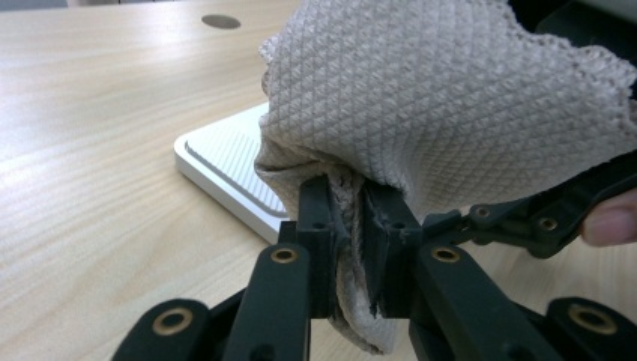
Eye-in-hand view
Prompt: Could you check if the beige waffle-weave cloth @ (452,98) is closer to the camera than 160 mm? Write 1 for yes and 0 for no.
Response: 1

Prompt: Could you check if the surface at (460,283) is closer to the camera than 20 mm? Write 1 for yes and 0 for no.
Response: 0

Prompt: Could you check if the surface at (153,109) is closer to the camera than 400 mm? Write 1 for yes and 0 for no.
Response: 1

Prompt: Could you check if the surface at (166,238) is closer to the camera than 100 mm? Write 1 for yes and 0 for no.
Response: 0

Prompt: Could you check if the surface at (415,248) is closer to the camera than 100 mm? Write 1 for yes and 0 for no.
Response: 1

